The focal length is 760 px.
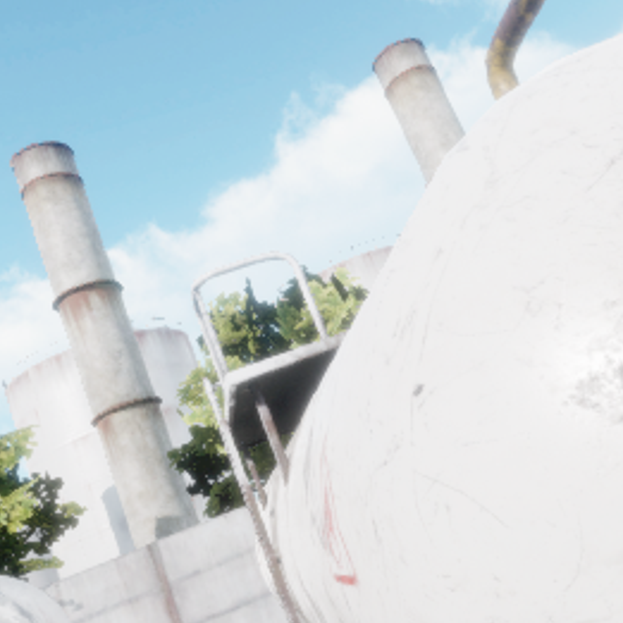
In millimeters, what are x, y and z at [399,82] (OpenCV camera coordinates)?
(8763, -22306, 74263)

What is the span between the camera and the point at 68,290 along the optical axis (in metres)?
64.5

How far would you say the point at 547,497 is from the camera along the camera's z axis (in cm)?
185

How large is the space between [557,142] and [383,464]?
1079 mm

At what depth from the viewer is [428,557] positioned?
2.09m

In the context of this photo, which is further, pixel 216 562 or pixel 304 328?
pixel 304 328

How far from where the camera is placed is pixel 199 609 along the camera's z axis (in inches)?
628

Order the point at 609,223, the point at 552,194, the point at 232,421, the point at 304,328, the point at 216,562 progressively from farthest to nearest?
the point at 304,328 → the point at 216,562 → the point at 232,421 → the point at 552,194 → the point at 609,223

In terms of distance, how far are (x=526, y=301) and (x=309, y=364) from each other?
4.08 m

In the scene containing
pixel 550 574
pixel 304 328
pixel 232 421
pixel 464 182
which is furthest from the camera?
pixel 304 328

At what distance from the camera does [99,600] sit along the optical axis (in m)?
16.0

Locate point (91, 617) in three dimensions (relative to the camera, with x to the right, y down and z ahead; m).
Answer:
(-4.50, 6.32, 15.89)

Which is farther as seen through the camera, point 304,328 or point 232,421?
point 304,328

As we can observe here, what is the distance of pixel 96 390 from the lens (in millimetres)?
62950

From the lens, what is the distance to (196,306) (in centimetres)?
615

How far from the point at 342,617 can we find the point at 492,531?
2062mm

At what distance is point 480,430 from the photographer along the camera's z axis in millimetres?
1991

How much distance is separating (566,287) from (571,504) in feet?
1.78

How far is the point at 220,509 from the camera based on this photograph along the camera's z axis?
67.8ft

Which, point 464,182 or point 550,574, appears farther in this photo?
point 464,182

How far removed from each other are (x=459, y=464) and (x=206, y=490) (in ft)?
63.3

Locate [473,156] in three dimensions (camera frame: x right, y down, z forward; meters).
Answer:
(0.53, -0.50, 2.47)

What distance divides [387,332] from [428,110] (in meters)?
73.9
